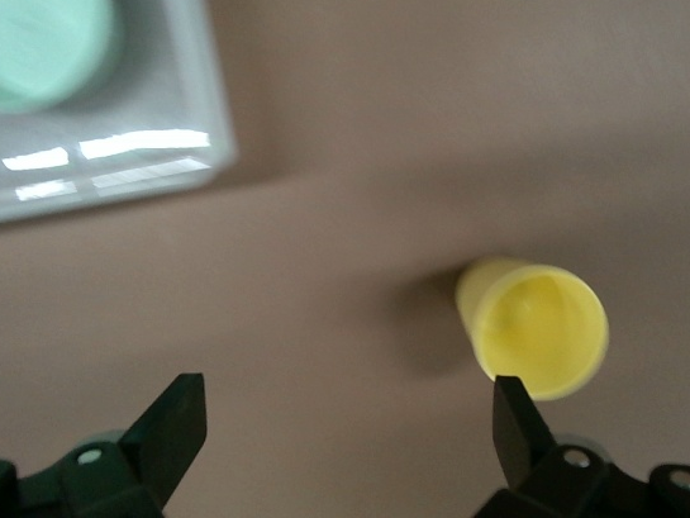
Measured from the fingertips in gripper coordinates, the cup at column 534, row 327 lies 4.5 inches right, 1.0 inches down and 6.4 inches forward.
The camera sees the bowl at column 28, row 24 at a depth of 12.2 inches.
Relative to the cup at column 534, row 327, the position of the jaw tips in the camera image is lower.
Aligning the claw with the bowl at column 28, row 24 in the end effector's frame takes 8.4 inches left and 6.8 inches up.
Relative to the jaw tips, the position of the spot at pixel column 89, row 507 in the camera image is lower.
